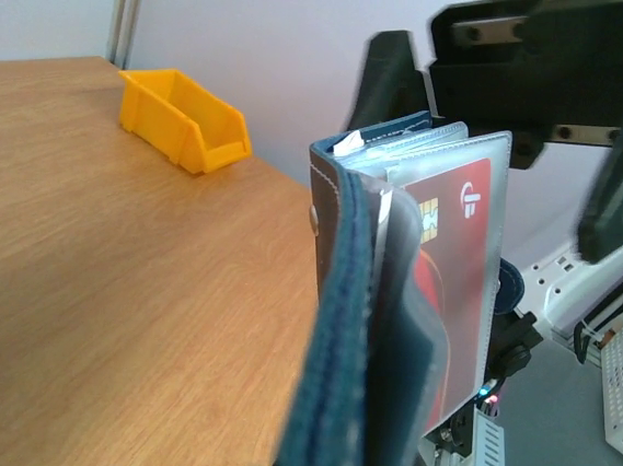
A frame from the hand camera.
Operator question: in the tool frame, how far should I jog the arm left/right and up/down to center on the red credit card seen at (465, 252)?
Right: 0.031 metres and up: 0.023 metres.
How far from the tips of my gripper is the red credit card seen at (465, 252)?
Approx. 0.052 metres.
